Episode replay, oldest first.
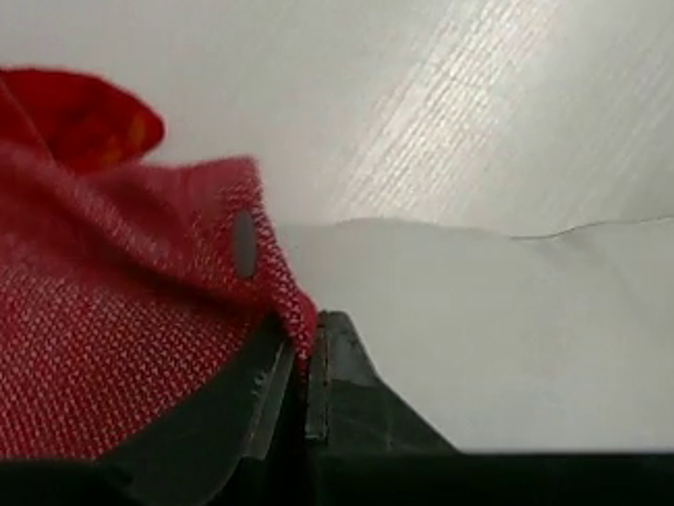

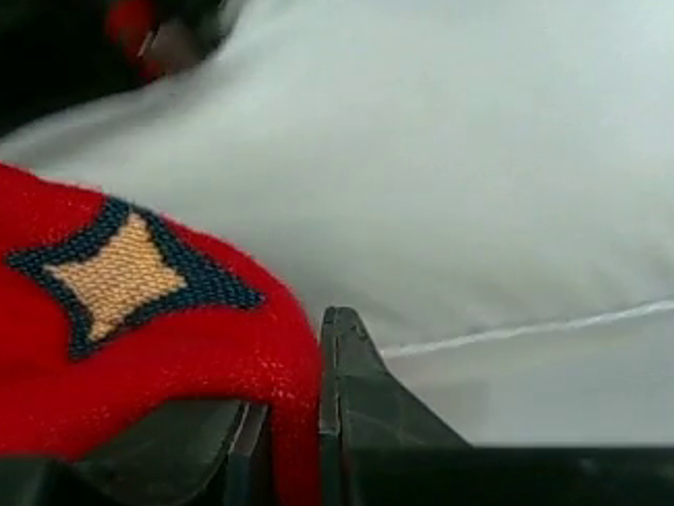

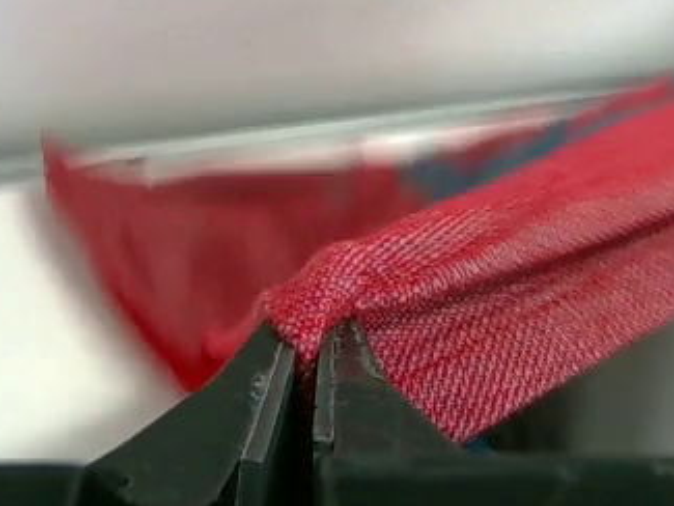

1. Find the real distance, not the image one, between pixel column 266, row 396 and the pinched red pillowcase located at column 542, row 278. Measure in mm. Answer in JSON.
{"estimate_mm": 78}
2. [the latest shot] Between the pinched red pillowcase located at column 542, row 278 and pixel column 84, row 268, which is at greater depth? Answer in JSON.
{"estimate": "pixel column 84, row 268"}
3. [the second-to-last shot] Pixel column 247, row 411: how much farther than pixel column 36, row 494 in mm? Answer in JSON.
{"estimate_mm": 60}
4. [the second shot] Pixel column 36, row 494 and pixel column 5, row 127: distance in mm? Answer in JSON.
{"estimate_mm": 142}
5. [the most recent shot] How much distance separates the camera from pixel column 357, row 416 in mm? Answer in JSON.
{"estimate_mm": 94}
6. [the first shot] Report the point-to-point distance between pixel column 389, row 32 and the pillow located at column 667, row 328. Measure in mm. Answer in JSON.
{"estimate_mm": 177}
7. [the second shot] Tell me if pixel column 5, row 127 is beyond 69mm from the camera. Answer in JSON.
{"estimate": true}
